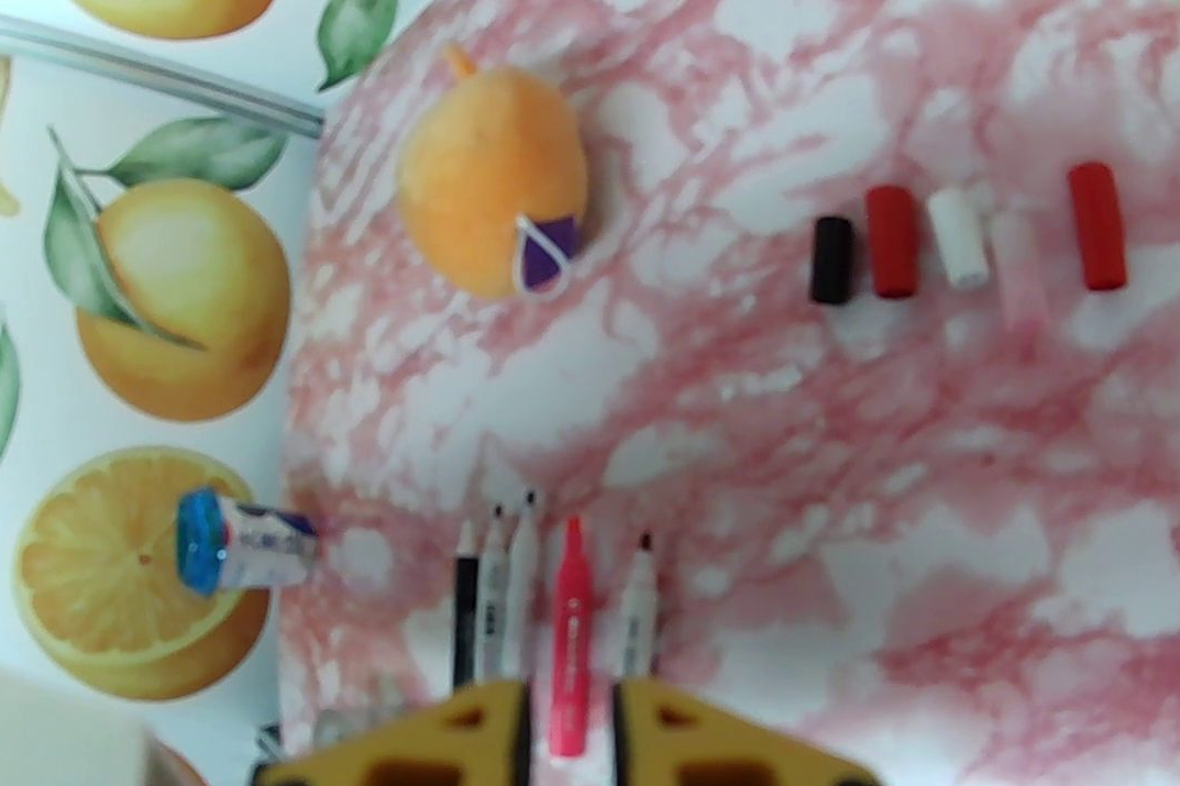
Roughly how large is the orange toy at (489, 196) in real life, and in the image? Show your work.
Real size ≈ 10.6 cm
Edges: (452, 281), (541, 80)
Size in pixels = √((541 - 452)² + (281 - 80)²) = 220 px
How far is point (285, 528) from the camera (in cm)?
56.5
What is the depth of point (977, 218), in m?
0.217
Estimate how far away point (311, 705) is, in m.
0.556
